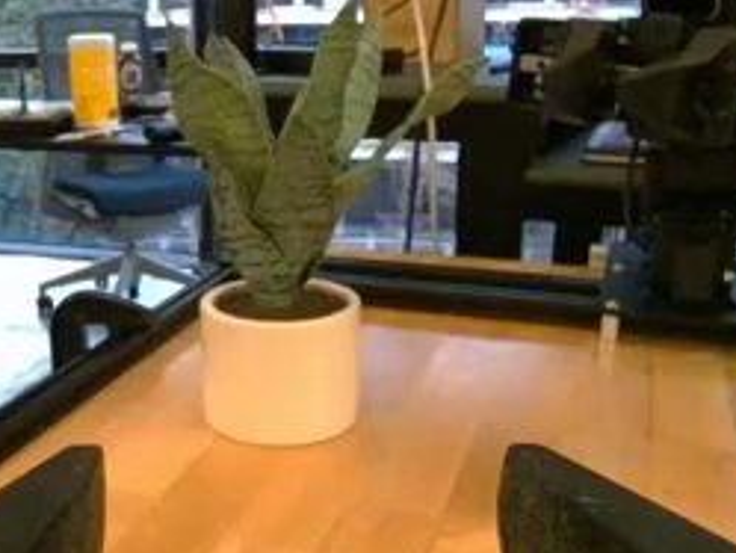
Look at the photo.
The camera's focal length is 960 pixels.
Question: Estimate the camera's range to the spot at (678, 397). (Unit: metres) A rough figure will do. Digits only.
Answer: 0.64

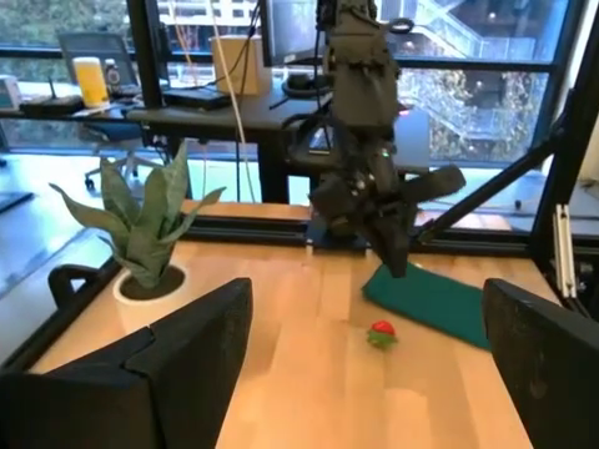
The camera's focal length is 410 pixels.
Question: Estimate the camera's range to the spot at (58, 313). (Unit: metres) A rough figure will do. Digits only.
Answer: 0.58

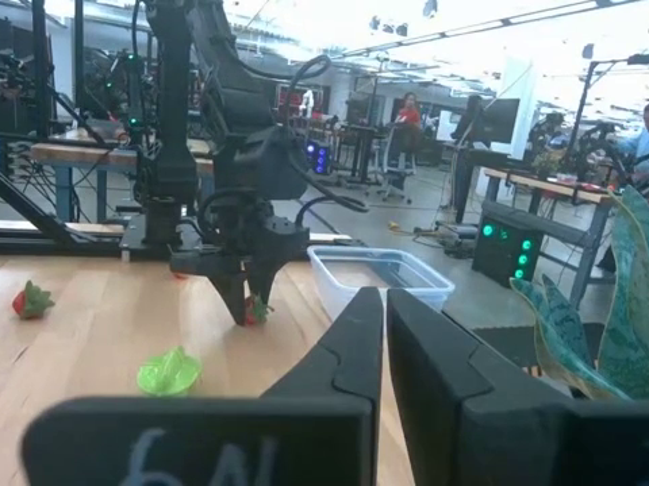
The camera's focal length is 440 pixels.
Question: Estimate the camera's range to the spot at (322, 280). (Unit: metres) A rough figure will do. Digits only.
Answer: 0.57

